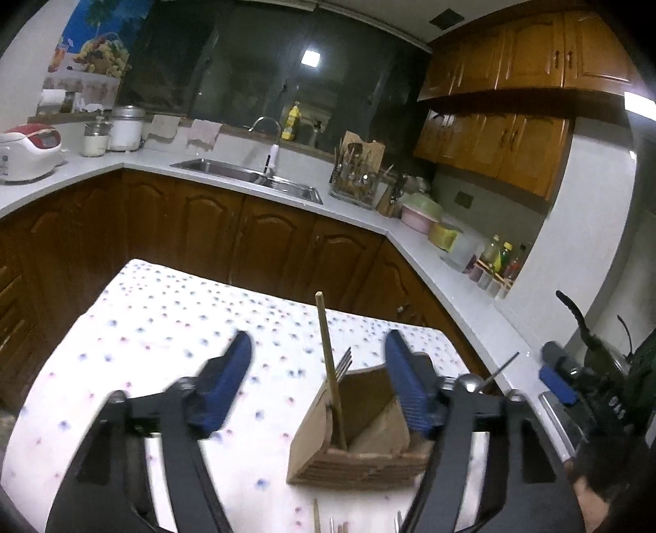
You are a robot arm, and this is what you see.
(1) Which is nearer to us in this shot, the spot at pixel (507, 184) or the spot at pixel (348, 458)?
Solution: spot at pixel (348, 458)
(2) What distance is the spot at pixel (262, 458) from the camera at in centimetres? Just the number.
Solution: 22.8
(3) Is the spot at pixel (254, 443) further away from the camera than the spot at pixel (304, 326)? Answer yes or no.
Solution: no
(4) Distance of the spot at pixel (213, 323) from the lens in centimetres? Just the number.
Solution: 39.5
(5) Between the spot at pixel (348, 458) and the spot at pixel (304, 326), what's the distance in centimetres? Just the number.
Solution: 31.5
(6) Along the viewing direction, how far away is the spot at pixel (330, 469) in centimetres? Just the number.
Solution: 17.8
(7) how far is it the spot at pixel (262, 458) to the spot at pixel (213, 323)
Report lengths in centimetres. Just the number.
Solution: 23.6
